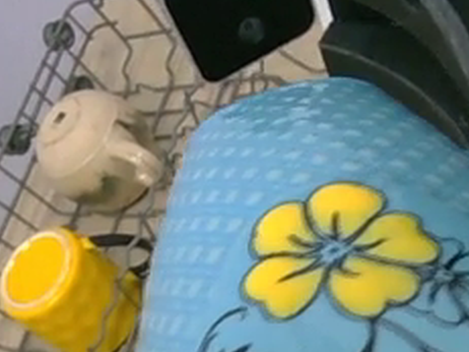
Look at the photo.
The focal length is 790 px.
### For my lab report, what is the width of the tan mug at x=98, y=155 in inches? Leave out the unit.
4.3

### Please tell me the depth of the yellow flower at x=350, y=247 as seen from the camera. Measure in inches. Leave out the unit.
4.5

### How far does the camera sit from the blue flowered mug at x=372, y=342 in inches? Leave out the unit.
3.9

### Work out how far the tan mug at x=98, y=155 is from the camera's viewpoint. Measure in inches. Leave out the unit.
26.5

